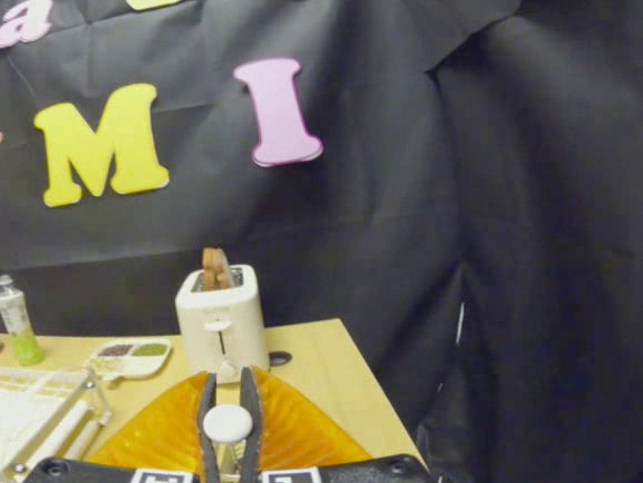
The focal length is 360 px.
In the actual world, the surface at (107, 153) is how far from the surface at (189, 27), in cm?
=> 44.6 cm
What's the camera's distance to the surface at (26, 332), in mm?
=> 505 mm
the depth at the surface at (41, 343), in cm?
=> 60.8 cm
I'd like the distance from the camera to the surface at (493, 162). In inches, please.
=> 27.3 in
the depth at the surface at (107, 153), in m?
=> 0.712 m
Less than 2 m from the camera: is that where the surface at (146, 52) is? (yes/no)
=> Yes
